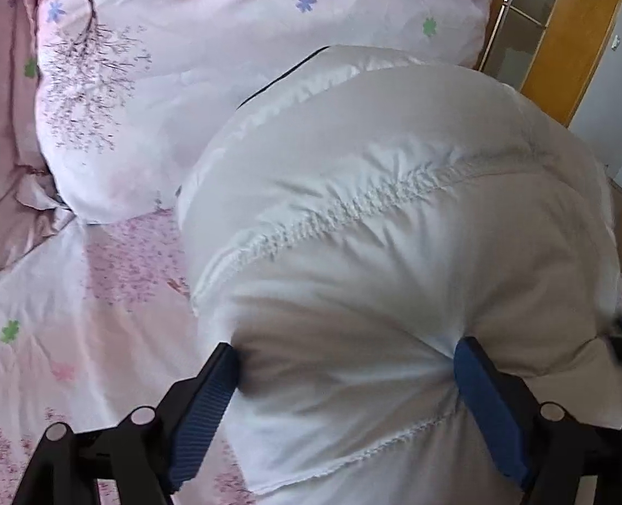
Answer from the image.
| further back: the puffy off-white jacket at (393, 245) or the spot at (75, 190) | The spot at (75, 190). |
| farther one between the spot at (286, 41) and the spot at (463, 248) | The spot at (286, 41). |
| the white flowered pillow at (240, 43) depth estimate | 227 mm. |
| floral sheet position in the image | (76, 321) |
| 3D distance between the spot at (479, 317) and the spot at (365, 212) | 55 mm. |
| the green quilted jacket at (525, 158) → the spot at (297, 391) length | Green quilted jacket not visible. |
